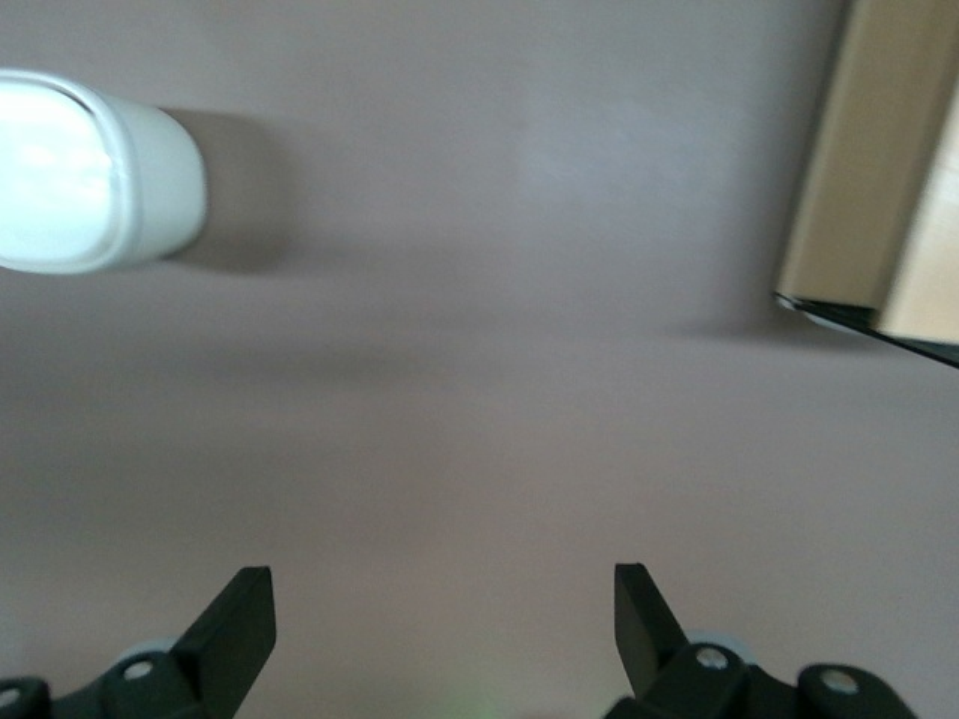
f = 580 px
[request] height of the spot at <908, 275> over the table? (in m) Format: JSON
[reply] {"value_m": 0.151}
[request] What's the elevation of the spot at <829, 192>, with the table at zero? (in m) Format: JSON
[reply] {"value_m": 0.036}
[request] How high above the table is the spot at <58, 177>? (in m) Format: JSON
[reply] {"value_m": 0.136}
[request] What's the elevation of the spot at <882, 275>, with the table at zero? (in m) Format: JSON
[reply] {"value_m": 0.133}
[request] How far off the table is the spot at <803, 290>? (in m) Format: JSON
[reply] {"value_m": 0.036}
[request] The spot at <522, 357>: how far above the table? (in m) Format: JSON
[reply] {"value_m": 0.000}
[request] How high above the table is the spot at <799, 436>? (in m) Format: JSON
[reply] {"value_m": 0.000}
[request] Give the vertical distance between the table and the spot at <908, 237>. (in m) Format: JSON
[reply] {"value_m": 0.146}
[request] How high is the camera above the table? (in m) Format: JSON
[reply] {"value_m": 0.532}
